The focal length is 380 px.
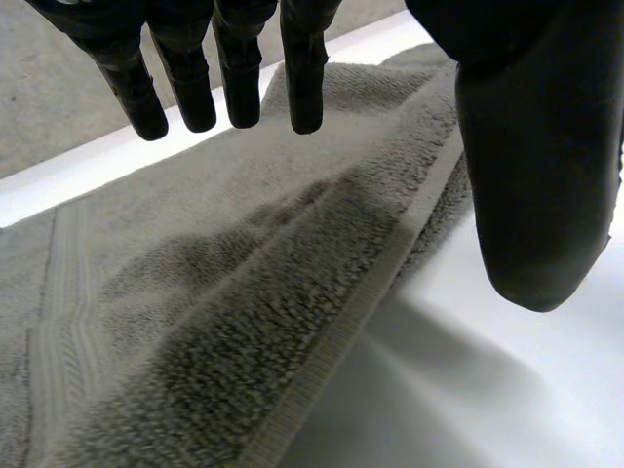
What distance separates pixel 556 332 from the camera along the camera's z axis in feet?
0.545

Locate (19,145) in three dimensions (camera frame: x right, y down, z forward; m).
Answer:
(-0.480, -0.149, 0.619)

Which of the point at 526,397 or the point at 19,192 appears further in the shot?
the point at 19,192

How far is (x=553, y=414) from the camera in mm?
141

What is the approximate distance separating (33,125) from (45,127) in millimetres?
16

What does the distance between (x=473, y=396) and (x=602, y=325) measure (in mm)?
68

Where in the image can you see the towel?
(245, 323)

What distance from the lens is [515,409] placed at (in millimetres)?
145

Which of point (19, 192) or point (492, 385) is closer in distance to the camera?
point (492, 385)

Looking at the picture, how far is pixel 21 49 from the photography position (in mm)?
578

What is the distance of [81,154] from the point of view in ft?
1.931

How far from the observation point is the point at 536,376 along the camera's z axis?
153 mm

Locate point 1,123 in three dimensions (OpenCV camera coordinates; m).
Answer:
(-0.491, -0.180, 0.598)

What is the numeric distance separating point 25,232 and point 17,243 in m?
0.016

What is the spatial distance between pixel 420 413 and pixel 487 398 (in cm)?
2.7

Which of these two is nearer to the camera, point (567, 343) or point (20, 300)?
point (567, 343)

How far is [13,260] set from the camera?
0.280m

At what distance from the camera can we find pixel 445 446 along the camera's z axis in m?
0.140
